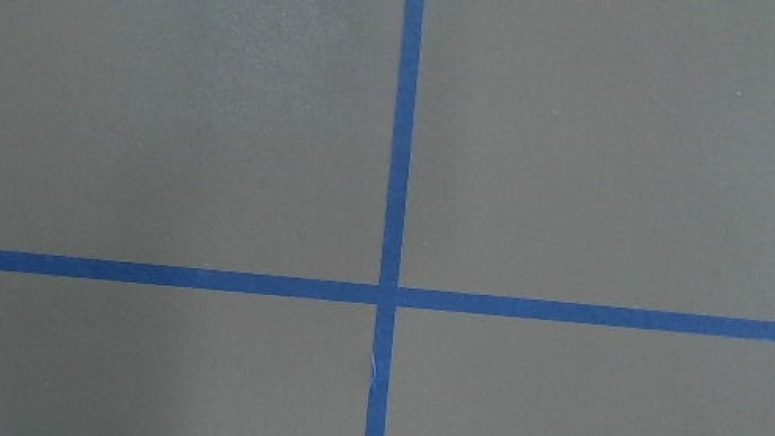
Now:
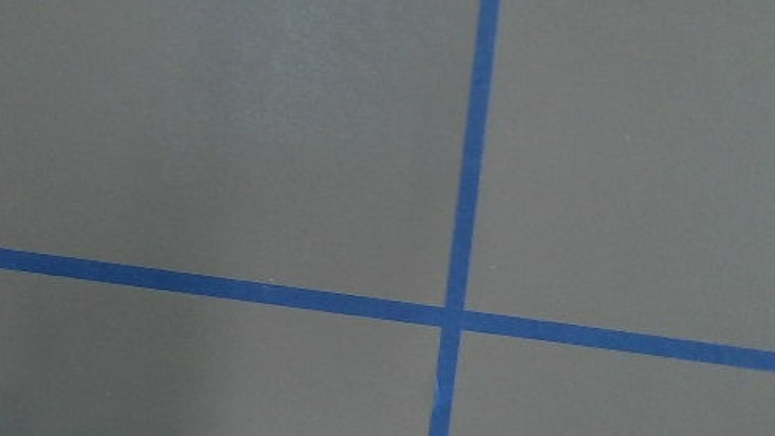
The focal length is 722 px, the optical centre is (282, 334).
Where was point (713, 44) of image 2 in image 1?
[632, 21]
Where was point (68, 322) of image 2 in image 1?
[4, 313]
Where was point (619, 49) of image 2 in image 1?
[541, 28]
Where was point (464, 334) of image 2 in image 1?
[399, 311]
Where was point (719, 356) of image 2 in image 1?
[647, 325]
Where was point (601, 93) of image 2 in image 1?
[526, 71]
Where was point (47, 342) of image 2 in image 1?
out of view
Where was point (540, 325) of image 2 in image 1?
[474, 300]
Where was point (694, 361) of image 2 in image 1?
[623, 330]
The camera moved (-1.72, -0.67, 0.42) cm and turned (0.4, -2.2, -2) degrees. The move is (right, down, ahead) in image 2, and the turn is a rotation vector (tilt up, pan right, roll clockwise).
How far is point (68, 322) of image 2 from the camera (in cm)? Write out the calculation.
Same point in image 1: (4, 313)
Lens distortion: small
Without the rotation = (4, 313) rotated by (-0.4, 2.2, 2) degrees = (36, 309)
Parallax in x = 36 − 68 = -32 px
Pixels from centre = 36 − 282 = -246 px
Depth = (focal length × move right − pixels from centre × move ahead) ÷ parallax = (722 × (-1.72) − (-246) × 0.42) ÷ (-32) = (-1241.84 − (-103.32)) ÷ (-32) = -1138.52 ÷ (-32) = 35.6 cm
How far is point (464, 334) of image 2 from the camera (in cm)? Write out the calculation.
Same point in image 1: (399, 311)
Lens distortion: small
Without the rotation = (399, 311) rotated by (-0.4, 2.2, 2) degrees = (428, 321)
Parallax in x = 428 − 464 = -36 px
Pixels from centre = 428 − 282 = 146 px
Depth = (focal length × move right − pixels from centre × move ahead) ÷ parallax = (722 × (-1.72) − 146 × 0.42) ÷ (-36) = (-1241.84 − 61.32) ÷ (-36) = -1303.16 ÷ (-36) = 36.2 cm
